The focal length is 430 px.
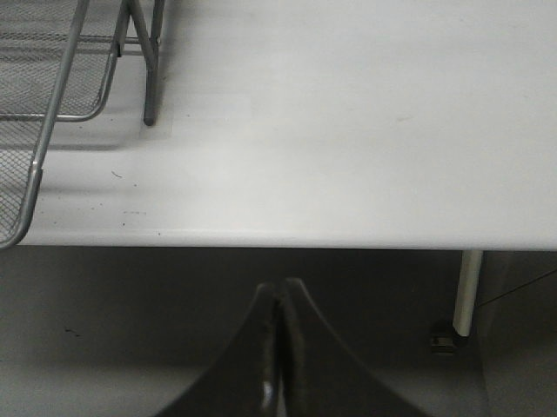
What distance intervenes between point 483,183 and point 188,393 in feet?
1.24

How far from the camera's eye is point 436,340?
40.02 inches

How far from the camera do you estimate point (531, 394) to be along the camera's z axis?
29.36 inches

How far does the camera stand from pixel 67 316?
106.0cm

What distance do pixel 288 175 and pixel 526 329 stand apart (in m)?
0.60

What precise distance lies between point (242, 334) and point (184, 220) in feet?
0.97

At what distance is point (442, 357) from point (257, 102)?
0.84m

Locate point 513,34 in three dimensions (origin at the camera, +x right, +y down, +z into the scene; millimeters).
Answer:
(253, -174, 459)

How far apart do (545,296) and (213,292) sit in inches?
27.72

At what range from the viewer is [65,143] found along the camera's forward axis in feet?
1.31

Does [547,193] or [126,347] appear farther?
[126,347]

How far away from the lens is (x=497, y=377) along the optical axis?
883 millimetres

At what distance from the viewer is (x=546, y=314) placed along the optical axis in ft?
2.20

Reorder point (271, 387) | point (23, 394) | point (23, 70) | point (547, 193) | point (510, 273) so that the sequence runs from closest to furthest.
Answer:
point (271, 387), point (547, 193), point (23, 70), point (510, 273), point (23, 394)

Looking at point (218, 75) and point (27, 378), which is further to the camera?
point (27, 378)

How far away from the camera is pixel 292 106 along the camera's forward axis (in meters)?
0.42

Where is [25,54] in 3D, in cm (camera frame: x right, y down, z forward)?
(-25.0, -14.4, 43.2)

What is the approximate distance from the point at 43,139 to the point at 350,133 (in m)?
0.26

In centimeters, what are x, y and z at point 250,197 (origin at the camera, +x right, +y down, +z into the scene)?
(-2.3, -0.1, 37.9)

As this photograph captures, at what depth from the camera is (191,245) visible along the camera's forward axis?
0.36m

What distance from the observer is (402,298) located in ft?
3.46

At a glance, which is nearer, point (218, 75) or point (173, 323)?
point (218, 75)

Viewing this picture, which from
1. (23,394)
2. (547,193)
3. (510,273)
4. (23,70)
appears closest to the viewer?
(547,193)
